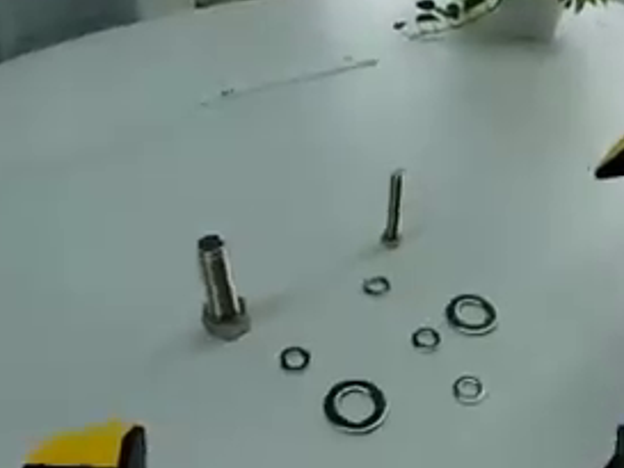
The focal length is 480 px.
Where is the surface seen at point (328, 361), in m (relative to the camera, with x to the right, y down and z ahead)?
(0.009, 0.077, 0.286)

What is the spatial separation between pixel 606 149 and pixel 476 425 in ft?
1.417

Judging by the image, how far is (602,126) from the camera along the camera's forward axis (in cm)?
55.8

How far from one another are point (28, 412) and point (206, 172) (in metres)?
0.281

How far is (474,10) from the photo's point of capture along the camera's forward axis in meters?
0.911

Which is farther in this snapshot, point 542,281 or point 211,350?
point 542,281

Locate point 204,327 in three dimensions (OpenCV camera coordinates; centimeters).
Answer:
(-7.1, 6.1, 30.8)

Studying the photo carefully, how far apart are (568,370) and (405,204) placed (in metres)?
0.201

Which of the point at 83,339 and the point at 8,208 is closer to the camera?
the point at 83,339

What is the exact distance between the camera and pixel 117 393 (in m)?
0.266

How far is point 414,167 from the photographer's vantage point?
462mm

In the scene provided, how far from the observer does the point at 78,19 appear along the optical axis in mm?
1007

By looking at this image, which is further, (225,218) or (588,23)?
(588,23)

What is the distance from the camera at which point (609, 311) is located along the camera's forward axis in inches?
11.92

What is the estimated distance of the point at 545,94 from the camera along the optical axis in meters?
0.639

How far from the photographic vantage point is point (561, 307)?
1.017 feet

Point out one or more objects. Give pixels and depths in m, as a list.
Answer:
- small silver metal washer [426,336]: 0.298 m
- large bolt [220,288]: 0.290 m

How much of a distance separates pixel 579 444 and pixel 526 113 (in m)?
0.475
